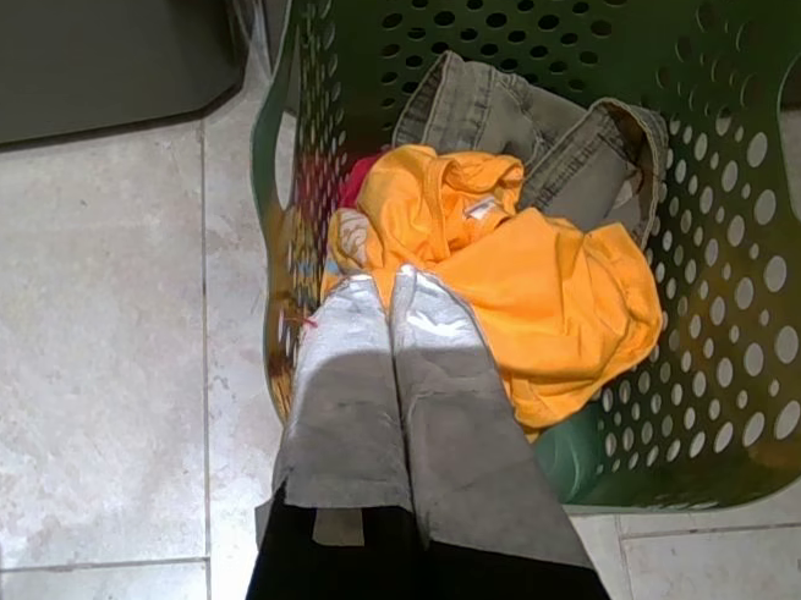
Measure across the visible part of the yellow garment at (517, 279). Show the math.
Real size ≈ 21.7 cm
Opposite edges: (379, 159), (623, 370)
Apparent size = √((623 - 379)² + (370 - 159)²) = 323 px
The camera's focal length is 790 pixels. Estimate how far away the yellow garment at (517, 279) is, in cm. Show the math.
Distance from the camera = focal length × real size / apparent size = 790 × 21.7 / 323 = 53.1 cm
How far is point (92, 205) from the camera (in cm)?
73.7
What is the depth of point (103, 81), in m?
0.679
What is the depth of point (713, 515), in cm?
63.6
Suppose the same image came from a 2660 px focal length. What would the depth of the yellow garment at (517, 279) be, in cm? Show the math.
Distance from the camera = focal length × real size / apparent size = 2660 × 21.7 / 323 = 178.7 cm
